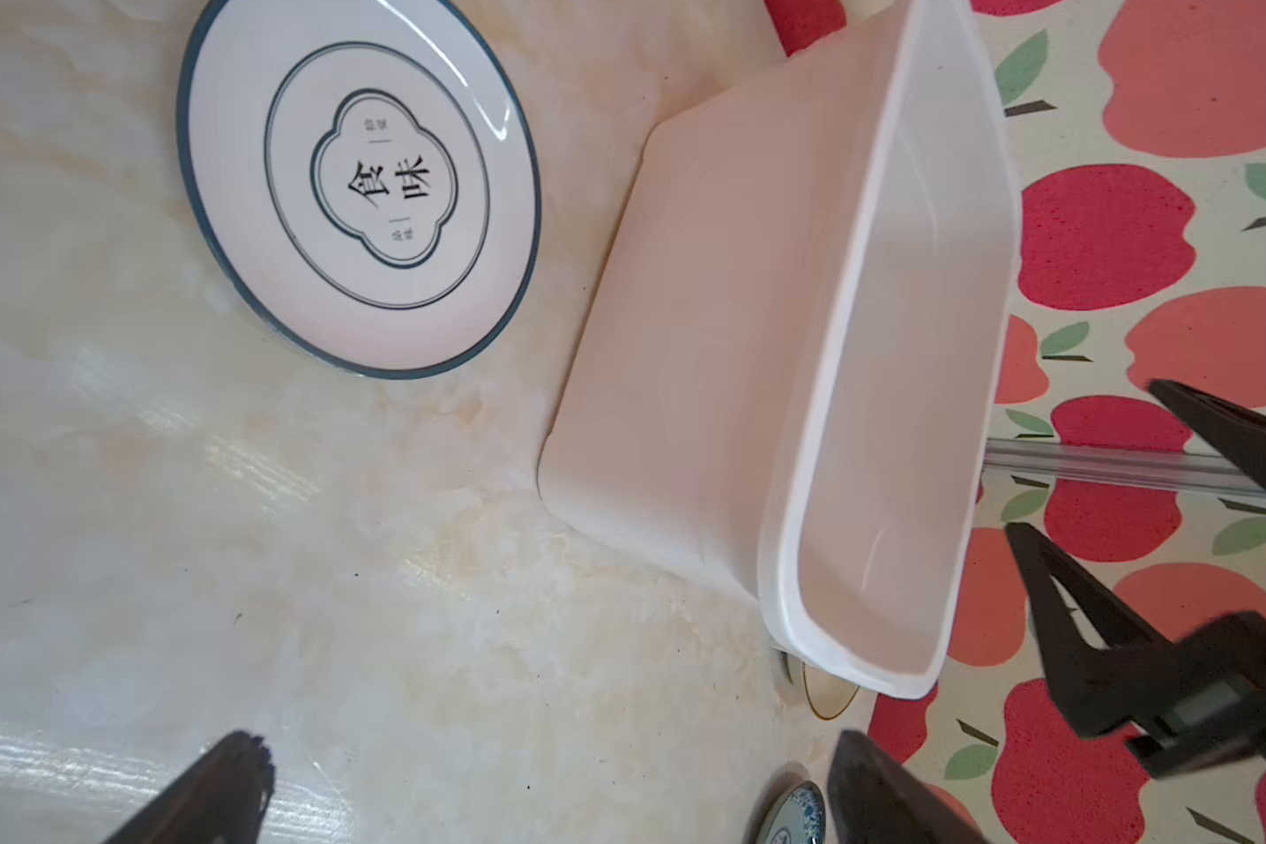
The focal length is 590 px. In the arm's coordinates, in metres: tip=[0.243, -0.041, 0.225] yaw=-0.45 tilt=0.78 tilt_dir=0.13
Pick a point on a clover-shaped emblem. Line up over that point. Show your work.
Clover-shaped emblem: at (357, 165)
Spot straight below the gripper: (221, 520)
Offset right in the image ≈ 0.065 m
Offset up in the image ≈ 0.155 m
Image right, in the arm's axes = (cos(yaw), sin(yaw)) = (cos(-0.45), sin(-0.45)) = (0.900, -0.435)
Image up, in the arm's axes = (-sin(yaw), cos(yaw)) = (0.435, 0.900)
Move = offset right * image right + offset up * image up = 0.065 * (0.900, -0.435) + 0.155 * (0.435, 0.900) = (0.126, 0.111) m
Target = tip + move = (0.243, -0.041) + (0.126, 0.111) = (0.369, 0.070) m
Length of the move = sqrt(0.126^2 + 0.111^2) = 0.168 m
Lined up already (within 0.02 m)? 0.168 >= 0.02, so no
